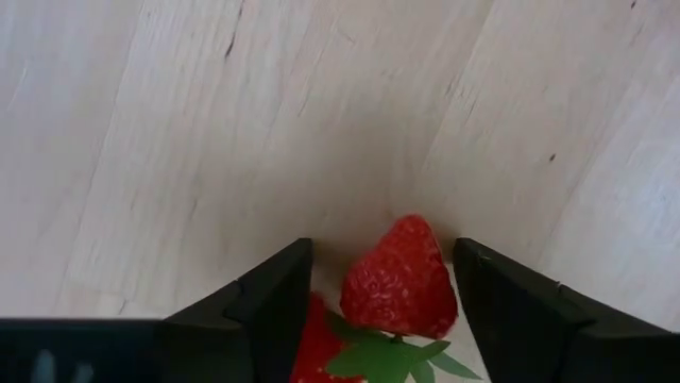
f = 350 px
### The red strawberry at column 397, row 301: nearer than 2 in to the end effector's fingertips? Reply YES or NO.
YES

